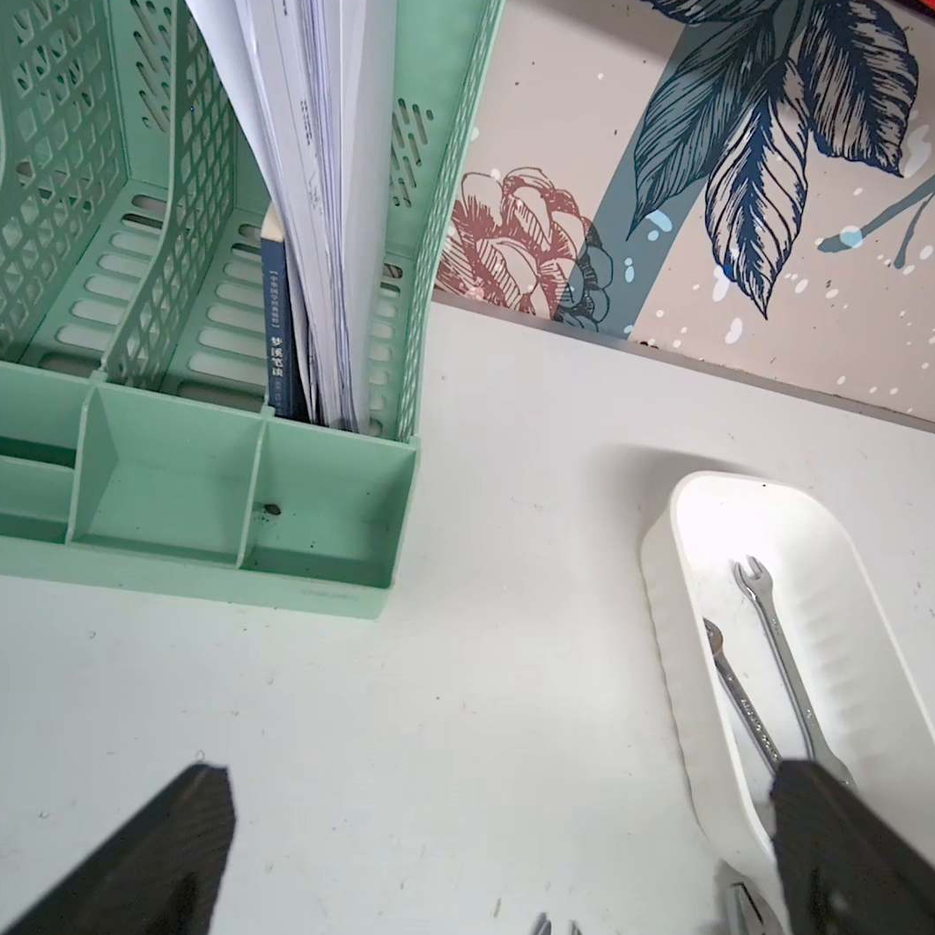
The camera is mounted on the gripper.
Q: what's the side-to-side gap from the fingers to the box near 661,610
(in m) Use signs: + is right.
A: 0.111
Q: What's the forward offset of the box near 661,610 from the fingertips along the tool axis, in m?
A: 0.261
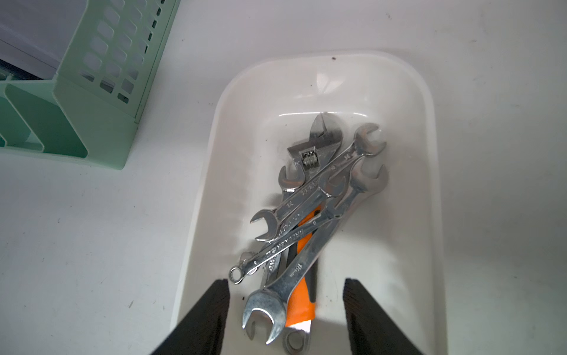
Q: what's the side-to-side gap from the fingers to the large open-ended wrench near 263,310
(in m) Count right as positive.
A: -0.017
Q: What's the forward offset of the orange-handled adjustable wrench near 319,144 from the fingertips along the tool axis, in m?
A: 0.129
